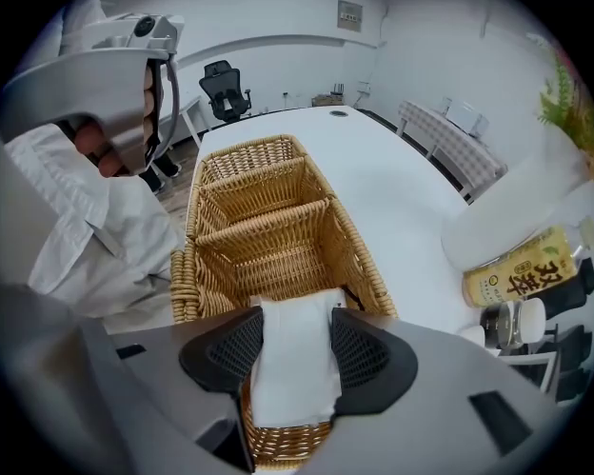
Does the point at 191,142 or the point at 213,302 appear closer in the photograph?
the point at 213,302

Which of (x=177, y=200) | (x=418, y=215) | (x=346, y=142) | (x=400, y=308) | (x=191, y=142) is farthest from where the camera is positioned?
(x=191, y=142)

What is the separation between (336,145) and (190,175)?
73.49 inches

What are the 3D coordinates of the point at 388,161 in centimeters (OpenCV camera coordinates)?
(21.2, -17.5, 27.6)

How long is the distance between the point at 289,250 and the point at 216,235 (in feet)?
0.305

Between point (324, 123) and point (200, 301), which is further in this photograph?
point (324, 123)

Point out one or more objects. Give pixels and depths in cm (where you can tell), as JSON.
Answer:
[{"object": "white tissue pack", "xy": [291, 365]}, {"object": "yellow bottle", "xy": [519, 272]}, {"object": "wicker basket", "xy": [241, 148], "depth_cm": 16.2}]

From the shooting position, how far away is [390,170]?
260mm

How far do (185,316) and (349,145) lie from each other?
0.417 metres

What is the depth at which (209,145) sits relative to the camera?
346mm

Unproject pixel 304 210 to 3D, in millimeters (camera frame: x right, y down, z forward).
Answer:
(6, -21, 110)

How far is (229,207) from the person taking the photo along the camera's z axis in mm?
171

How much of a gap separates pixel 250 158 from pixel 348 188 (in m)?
0.167

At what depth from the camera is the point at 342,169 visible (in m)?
0.262

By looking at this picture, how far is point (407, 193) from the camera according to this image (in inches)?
9.07

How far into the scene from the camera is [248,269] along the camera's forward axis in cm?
17.2

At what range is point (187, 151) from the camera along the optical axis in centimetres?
174.3

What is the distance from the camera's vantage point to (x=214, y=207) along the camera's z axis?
0.158 meters
